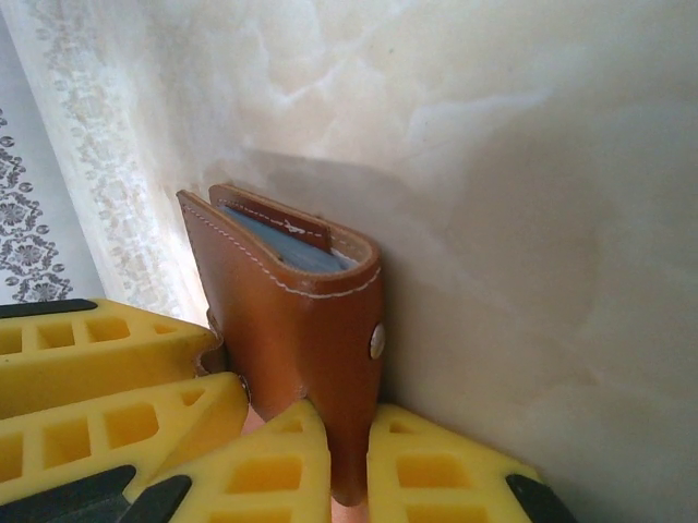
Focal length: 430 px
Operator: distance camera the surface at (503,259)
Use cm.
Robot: About 5.8 cm from the camera.
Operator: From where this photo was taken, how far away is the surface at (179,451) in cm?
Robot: It's 8.8 cm away.
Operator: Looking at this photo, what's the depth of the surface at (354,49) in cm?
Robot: Estimated at 6.7 cm.
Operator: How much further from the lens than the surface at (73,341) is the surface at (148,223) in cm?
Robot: Estimated 11.1 cm.
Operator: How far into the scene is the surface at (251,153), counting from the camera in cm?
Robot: About 10.6 cm from the camera.
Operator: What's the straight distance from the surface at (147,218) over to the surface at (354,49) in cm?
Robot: Around 19.0 cm.
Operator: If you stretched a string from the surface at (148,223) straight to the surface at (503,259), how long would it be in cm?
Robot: My estimate is 21.2 cm.
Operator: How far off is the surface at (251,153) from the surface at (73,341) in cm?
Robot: Approximately 7.1 cm.
